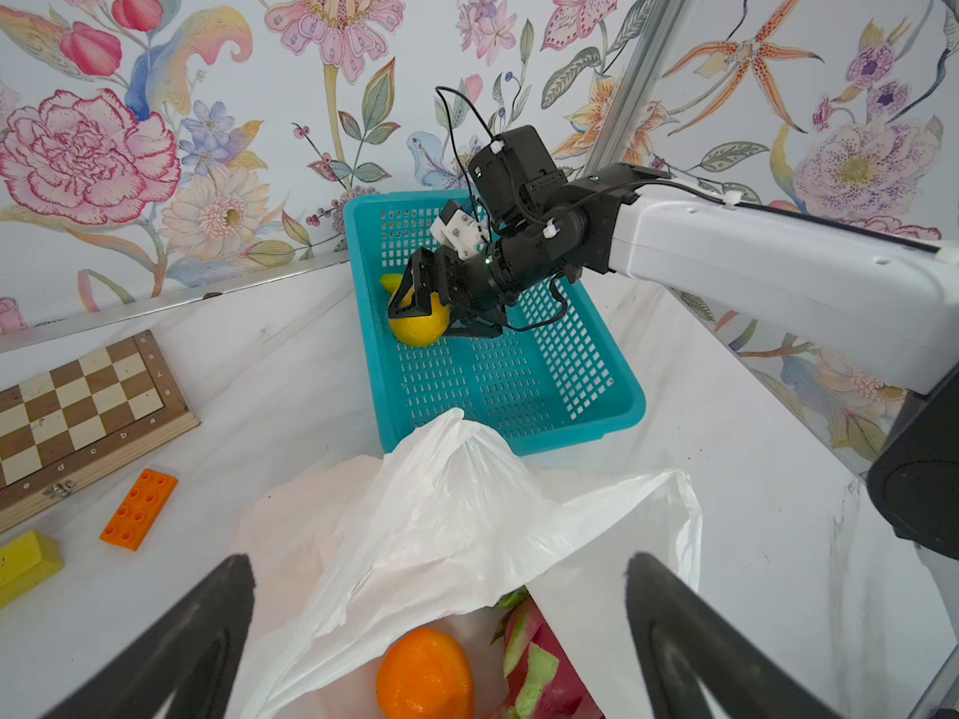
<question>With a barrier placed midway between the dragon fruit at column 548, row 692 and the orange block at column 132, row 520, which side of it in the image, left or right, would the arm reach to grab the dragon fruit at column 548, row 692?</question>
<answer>right</answer>
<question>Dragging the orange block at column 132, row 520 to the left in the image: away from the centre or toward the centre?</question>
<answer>away from the centre</answer>
